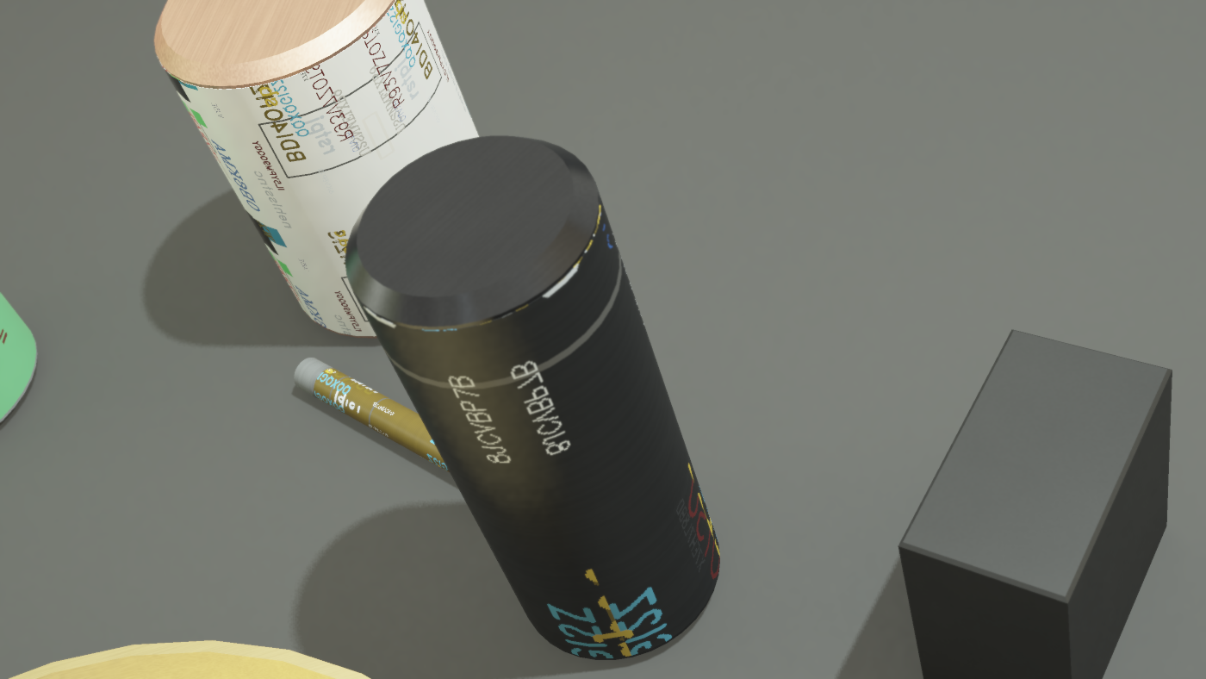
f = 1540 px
Query: i need the depth for the box at (x=1041, y=516)
Report lengths in centimeters. Return JSON.
Result: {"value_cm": 31}
Query: between the can at (x=313, y=119) and the surface at (x=531, y=461) which is further from camera
Return JSON.
Result: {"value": "can at (x=313, y=119)"}
Query: I want to know how far the surface at (x=362, y=315) is from the camera. Report lengths in centimeters. Return JSON.
Result: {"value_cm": 47}
Query: From the camera, how far is the surface at (x=945, y=551) in centimeters? Return JSON.
Result: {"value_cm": 31}
Query: What's the distance between the can at (x=313, y=119) and the box at (x=1041, y=516) in centimeters? Return JSON.
Result: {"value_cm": 22}
Query: Who's farther from the camera here, the surface at (x=609, y=356) or the surface at (x=494, y=125)? Return JSON.
Result: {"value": "surface at (x=494, y=125)"}
Query: Need the camera-distance difference: the surface at (x=963, y=277) minus the surface at (x=1084, y=552). Report lengths in centimeters. Return JSON.
Result: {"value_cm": 14}
